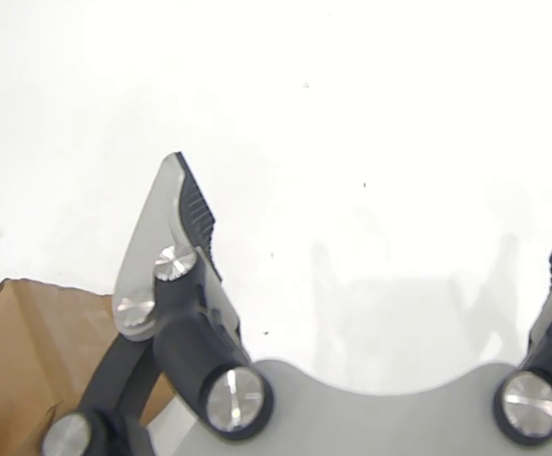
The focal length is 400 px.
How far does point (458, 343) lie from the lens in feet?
0.76

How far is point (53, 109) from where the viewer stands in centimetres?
42.2

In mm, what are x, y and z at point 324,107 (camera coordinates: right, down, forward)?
(39, -95, 310)

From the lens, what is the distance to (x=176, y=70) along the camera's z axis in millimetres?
381

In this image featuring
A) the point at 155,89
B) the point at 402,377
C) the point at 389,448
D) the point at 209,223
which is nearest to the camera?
the point at 389,448

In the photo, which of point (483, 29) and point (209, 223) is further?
point (483, 29)

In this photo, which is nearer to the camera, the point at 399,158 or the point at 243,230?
the point at 399,158

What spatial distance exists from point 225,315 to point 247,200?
0.21m

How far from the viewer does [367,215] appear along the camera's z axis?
0.27 metres

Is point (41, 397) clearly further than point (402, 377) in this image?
No

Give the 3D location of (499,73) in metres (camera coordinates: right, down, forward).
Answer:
(0.169, -0.114, 0.261)

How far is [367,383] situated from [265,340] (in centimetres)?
6.8

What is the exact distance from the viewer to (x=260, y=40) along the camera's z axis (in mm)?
357

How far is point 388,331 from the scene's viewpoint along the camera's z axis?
0.25 metres

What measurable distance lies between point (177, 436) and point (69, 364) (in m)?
0.08

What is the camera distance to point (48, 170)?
0.39 metres

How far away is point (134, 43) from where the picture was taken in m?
0.42

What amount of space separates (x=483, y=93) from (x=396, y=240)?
130 mm

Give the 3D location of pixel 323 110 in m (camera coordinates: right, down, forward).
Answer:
(0.038, -0.092, 0.309)

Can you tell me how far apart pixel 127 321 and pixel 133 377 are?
0.01m

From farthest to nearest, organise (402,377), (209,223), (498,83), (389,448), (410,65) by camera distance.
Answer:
(410,65), (498,83), (402,377), (209,223), (389,448)

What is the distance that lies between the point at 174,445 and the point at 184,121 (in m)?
0.23

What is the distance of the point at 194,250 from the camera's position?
96 millimetres
